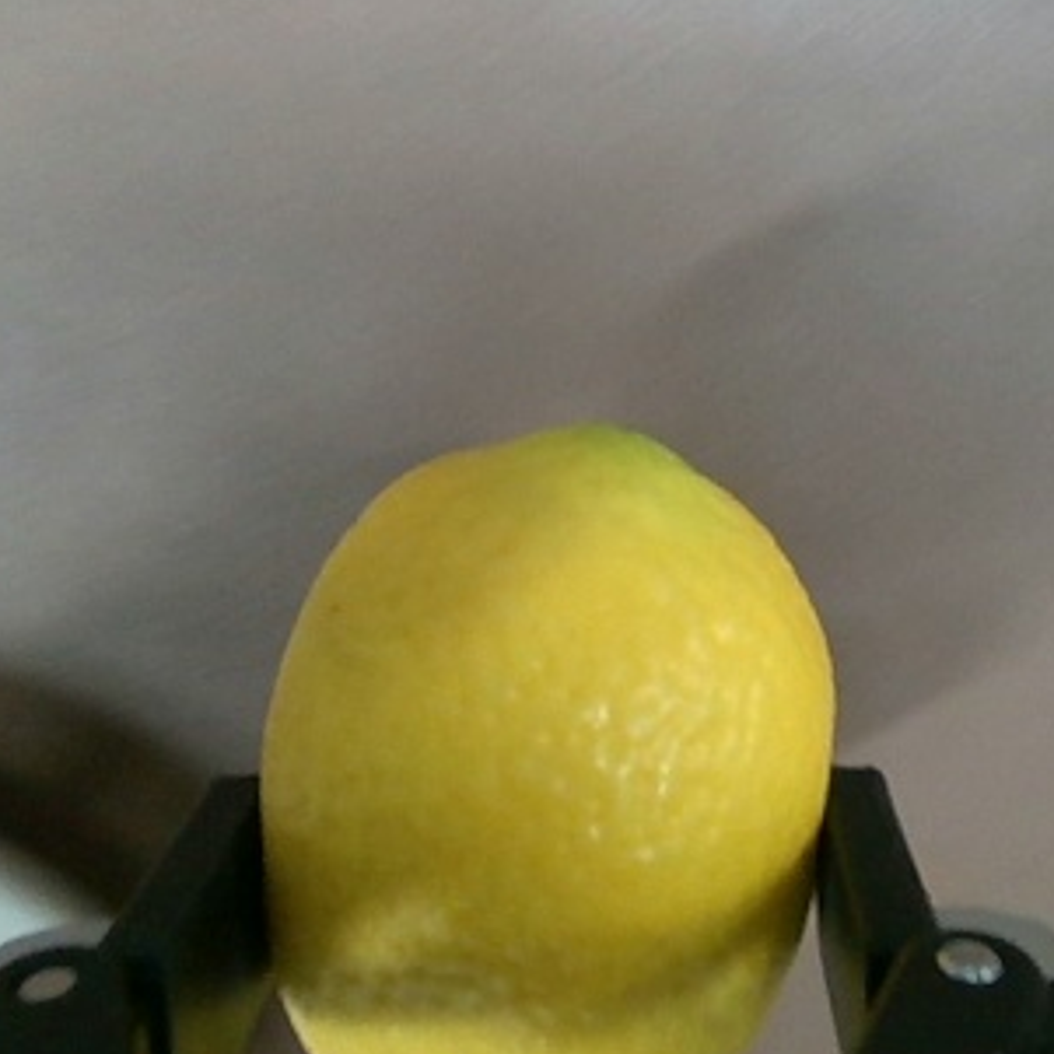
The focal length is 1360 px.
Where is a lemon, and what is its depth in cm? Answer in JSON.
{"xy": [544, 744], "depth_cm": 12.5}
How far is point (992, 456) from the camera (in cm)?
21.5
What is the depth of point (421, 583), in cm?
13.5
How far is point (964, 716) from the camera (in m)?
0.222
